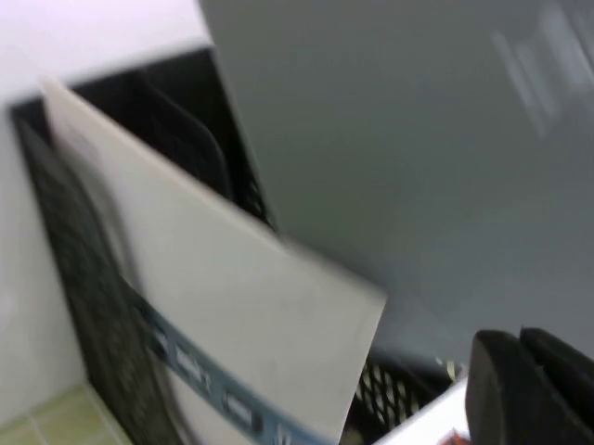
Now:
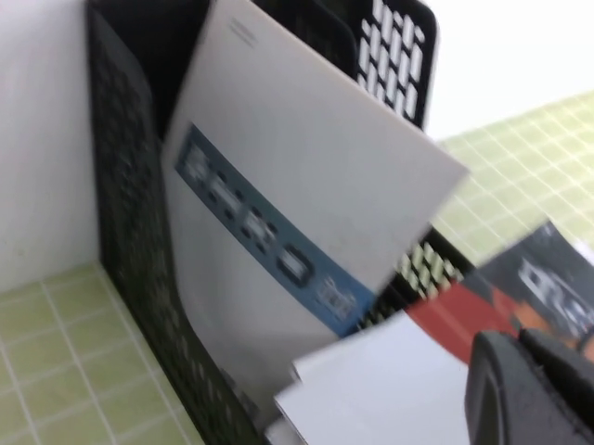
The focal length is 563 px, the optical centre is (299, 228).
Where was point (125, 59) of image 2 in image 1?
[62, 172]
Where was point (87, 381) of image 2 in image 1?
out of view
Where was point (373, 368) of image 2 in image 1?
out of view
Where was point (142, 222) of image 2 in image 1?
[117, 342]
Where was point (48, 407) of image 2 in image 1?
out of view
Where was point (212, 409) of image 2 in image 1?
out of view
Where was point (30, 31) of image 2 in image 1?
out of view
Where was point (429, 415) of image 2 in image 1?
out of view
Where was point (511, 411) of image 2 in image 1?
on the gripper
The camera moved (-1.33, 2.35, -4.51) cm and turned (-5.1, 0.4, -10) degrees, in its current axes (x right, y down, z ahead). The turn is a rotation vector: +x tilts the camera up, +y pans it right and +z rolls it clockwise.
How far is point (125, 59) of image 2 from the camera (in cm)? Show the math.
Match in image 1: (62, 172)
Lens distortion: small
With the camera's turn undone = (62, 172) rotated by (5.1, -0.4, 10) degrees = (71, 79)
Shift in x = 71 - 125 = -54 px
Pixels from centre = 71 - 299 = -228 px
Depth = (focal length × move right - pixels from centre × move ahead) / shift = (563 × (-1.33) - (-228) × (-4.51)) / (-54) = (-748.79 - 1028.28) / (-54) = -1777.07 / (-54) = 32.9 cm
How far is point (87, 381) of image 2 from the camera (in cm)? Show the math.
Match in image 1: out of view, so can't triangulate
Depth ≈ 49.0 cm
